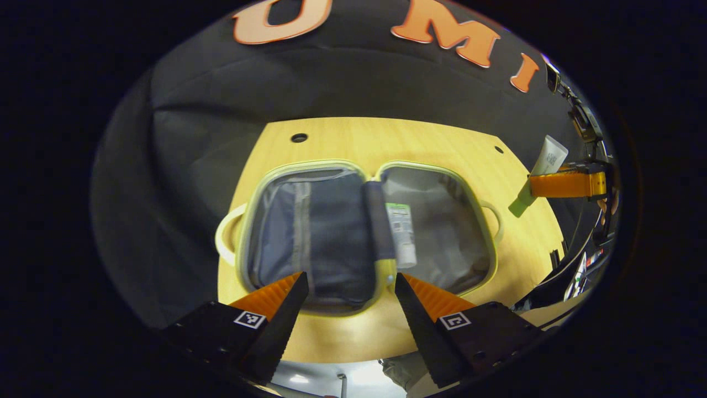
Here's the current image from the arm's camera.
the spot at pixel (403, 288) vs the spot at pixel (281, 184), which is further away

the spot at pixel (281, 184)

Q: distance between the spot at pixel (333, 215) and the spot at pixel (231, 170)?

60.1 centimetres

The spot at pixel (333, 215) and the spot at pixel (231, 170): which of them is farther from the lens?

the spot at pixel (231, 170)

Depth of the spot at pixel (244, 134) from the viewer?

55.4 centimetres

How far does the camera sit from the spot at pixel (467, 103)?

47.0 centimetres

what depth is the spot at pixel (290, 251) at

27.3 centimetres

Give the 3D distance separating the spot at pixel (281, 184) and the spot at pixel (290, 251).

16.2 centimetres

